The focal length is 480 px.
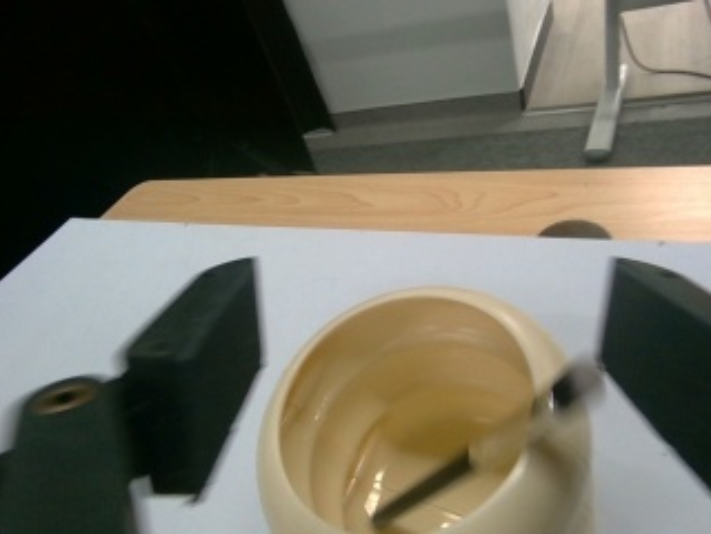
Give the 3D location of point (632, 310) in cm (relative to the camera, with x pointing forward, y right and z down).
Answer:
(8.4, 5.0, 0.8)

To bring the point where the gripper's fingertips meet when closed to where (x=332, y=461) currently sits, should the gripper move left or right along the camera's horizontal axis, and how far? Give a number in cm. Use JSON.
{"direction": "left", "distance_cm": 2.5}

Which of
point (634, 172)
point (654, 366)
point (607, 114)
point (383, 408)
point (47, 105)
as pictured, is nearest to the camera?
point (654, 366)

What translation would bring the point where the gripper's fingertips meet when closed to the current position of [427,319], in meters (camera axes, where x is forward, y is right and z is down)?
(0.067, 0.011, 0.011)

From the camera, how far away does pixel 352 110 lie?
6.640ft

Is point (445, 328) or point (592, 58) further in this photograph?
point (592, 58)

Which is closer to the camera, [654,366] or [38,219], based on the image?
[654,366]

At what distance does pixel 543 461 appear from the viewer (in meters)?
0.120

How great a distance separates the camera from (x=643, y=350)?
0.081 m

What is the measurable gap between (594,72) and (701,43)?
36.6 centimetres

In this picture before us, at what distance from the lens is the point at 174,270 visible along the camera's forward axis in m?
0.429

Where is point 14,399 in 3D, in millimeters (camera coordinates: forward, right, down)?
(379, -258, 100)

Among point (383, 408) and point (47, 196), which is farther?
point (47, 196)

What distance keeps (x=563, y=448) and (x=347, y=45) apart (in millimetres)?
1921

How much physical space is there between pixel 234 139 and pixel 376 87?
2.240 feet

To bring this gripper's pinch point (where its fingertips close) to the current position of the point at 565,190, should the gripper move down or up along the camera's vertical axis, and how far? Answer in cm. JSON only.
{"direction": "up", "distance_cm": 6.8}

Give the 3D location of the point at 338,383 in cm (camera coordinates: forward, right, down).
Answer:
(18.6, -0.6, 4.5)

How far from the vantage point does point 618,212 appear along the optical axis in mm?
327

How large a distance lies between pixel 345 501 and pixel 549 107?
5.936 feet

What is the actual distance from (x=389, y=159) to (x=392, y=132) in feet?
0.641

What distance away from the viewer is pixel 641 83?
5.314 ft

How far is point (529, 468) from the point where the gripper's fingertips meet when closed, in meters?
0.051

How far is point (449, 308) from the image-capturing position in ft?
0.561

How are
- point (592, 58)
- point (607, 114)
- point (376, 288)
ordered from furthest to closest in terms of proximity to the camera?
point (592, 58), point (607, 114), point (376, 288)

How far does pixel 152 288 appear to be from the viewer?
16.60 inches

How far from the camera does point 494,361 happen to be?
17.9 cm

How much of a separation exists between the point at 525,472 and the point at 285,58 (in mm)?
2015
